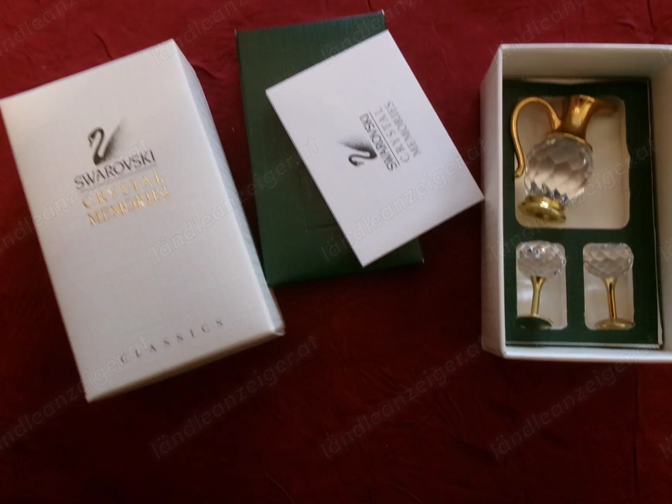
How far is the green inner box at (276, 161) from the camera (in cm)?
23.4
